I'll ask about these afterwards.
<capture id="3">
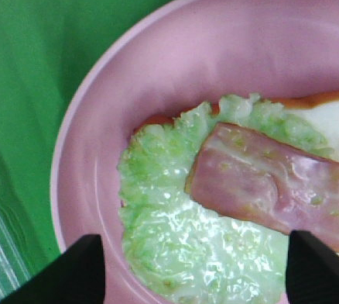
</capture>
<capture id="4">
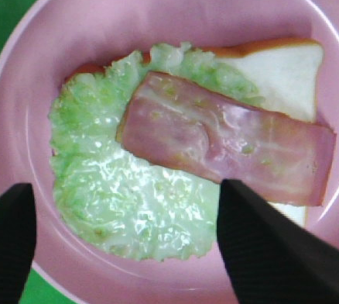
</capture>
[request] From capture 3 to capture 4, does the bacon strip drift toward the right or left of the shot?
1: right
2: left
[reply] 2
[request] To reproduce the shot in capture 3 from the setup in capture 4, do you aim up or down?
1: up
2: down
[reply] 1
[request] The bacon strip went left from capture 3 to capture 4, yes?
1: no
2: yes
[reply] 2
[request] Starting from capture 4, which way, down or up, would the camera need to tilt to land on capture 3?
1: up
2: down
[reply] 1
